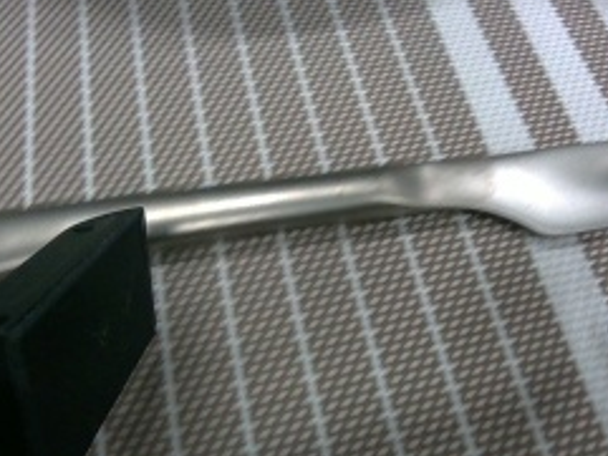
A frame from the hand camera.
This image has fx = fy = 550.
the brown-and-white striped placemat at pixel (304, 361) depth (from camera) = 106 mm
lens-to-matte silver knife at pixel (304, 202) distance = 114 mm
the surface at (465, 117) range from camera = 129 mm
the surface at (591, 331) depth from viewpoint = 107 mm
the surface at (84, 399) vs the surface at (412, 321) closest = the surface at (84, 399)
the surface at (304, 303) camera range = 111 mm
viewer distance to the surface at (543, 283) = 111 mm
